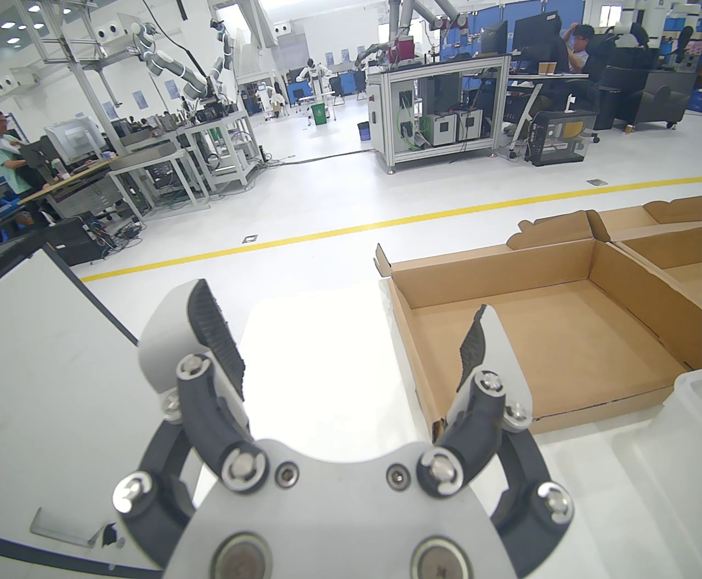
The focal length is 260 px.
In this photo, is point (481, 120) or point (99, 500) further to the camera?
point (481, 120)

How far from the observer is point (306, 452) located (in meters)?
0.281

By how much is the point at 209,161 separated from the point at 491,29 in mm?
3472

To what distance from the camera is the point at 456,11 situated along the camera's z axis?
232.6 cm

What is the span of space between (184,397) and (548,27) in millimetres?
3446

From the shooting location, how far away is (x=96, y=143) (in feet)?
10.018

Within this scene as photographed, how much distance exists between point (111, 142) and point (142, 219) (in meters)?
1.045

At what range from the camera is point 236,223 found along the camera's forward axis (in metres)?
2.612

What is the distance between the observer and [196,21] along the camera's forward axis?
13.266 feet

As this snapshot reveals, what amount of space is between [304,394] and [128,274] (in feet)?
8.641

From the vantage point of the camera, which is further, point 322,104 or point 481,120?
point 322,104

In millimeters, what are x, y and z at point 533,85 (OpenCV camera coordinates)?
(1840, -1993, 2339)

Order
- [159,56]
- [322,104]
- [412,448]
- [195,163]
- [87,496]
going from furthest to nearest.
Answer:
[322,104]
[195,163]
[159,56]
[87,496]
[412,448]

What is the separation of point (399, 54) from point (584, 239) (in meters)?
3.061

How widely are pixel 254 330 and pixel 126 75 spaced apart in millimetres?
6080

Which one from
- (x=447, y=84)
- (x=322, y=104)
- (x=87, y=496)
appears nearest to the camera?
(x=87, y=496)

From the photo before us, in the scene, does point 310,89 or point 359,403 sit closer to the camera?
point 359,403

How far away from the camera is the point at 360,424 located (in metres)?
0.300

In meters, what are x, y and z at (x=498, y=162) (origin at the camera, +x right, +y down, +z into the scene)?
(1.611, -1.356, 2.636)

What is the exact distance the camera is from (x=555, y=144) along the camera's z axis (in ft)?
7.764

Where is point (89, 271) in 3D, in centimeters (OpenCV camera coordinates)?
(-245.0, -21.6, 241.6)

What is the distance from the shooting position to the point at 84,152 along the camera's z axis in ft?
9.493

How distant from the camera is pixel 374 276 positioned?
5.341 feet
